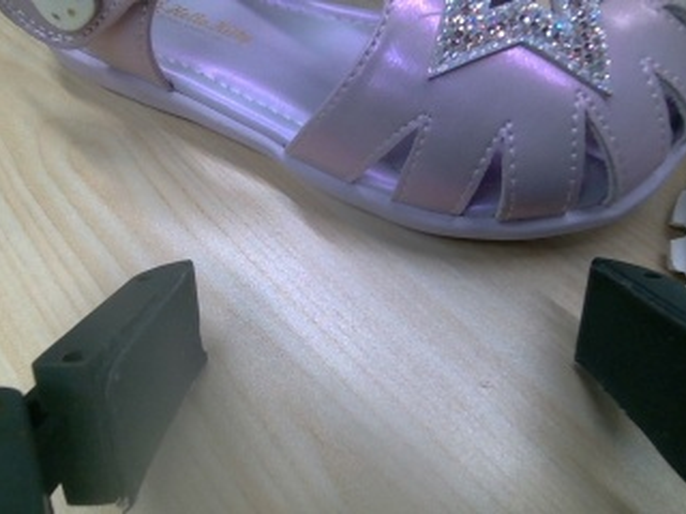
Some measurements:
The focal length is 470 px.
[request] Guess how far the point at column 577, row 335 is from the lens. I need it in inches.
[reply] Depth: 4.0in.
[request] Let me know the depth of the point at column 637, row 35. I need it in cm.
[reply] Approximately 9.0cm.
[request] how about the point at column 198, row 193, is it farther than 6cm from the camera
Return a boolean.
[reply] true
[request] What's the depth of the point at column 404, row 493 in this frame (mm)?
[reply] About 89mm.
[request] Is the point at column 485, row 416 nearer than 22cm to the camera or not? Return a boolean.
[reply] true
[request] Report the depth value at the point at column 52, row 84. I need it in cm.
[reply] Its depth is about 14.5cm.
